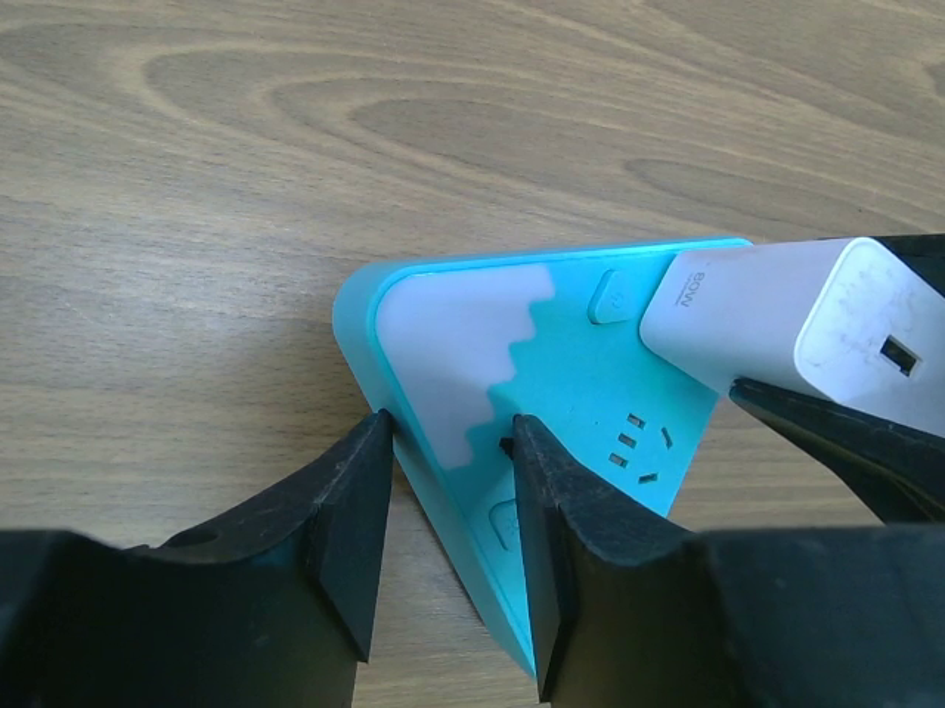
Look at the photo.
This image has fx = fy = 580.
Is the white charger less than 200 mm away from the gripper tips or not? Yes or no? Yes
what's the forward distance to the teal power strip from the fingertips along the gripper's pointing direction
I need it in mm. 8 mm
